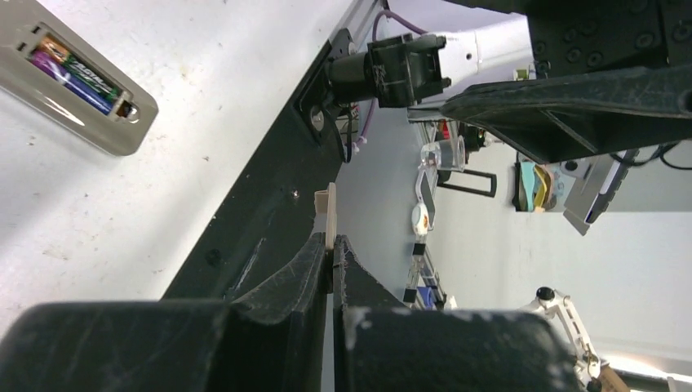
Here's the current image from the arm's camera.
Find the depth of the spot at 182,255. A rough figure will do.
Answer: The depth at the spot at 182,255 is 281 millimetres.
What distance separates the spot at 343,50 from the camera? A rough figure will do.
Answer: The depth of the spot at 343,50 is 521 millimetres.
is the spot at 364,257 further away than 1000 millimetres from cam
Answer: Nope.
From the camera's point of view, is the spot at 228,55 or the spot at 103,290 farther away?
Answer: Of the spot at 103,290 and the spot at 228,55, the more distant from the viewpoint is the spot at 228,55.
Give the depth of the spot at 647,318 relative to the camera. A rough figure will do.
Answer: The distance between the lens and the spot at 647,318 is 2002 millimetres.
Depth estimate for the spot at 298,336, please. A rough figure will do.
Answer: From the viewpoint of this photo, the spot at 298,336 is 63 millimetres away.
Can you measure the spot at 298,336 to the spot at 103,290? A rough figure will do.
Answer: A string stretched from the spot at 298,336 to the spot at 103,290 would measure 226 millimetres.
